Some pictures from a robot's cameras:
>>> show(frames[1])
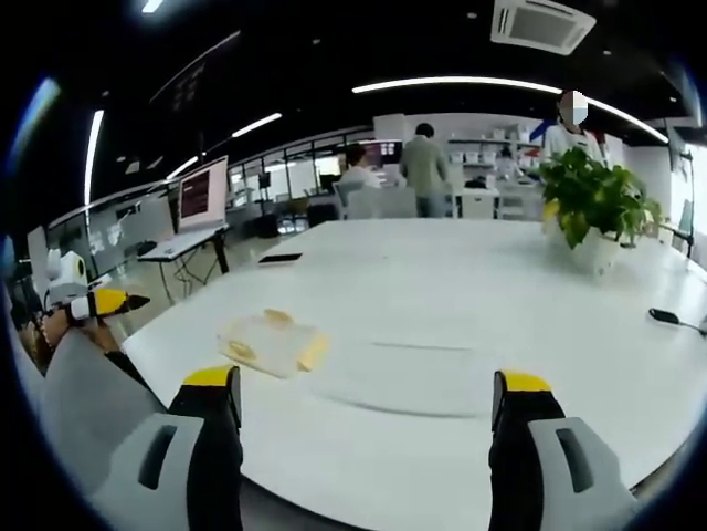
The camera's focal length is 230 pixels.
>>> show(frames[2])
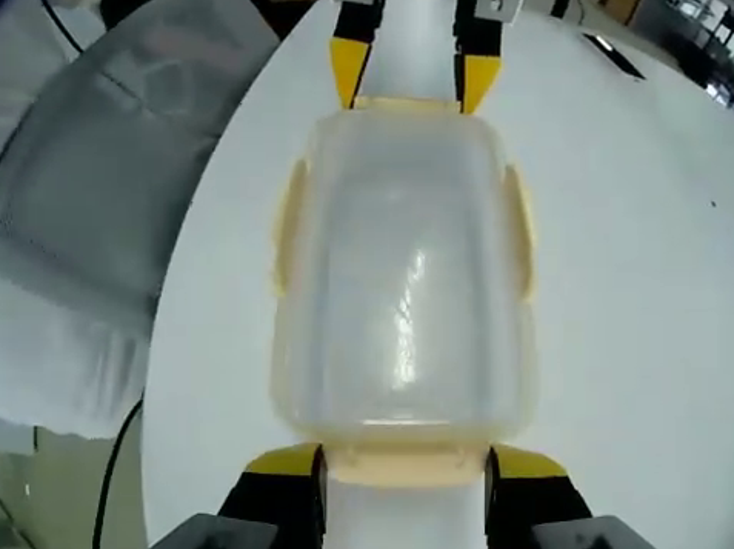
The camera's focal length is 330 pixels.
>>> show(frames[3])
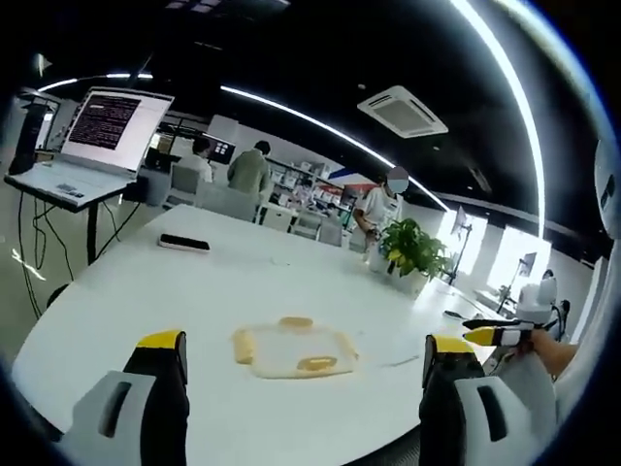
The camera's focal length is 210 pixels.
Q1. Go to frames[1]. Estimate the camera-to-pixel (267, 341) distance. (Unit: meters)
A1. 0.345 meters.

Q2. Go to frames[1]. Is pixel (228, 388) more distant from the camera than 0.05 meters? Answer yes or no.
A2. Yes.

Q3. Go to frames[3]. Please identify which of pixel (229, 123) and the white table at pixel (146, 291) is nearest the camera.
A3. The white table at pixel (146, 291).

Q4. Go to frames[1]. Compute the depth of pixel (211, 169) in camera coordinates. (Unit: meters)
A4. 0.698 meters.

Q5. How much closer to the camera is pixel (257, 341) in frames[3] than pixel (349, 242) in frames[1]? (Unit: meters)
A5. 0.586 meters.

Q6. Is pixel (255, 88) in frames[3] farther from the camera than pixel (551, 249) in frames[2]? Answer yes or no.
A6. Yes.

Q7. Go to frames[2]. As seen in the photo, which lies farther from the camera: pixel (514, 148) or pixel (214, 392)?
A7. Pixel (514, 148).

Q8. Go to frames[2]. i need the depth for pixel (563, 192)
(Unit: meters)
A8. 0.234 meters.

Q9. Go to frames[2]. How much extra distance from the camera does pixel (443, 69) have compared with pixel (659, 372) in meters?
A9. 0.146 meters.

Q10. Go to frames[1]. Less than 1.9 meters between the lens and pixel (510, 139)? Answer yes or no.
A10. No.

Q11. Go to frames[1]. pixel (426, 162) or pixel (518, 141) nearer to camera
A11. Pixel (426, 162).

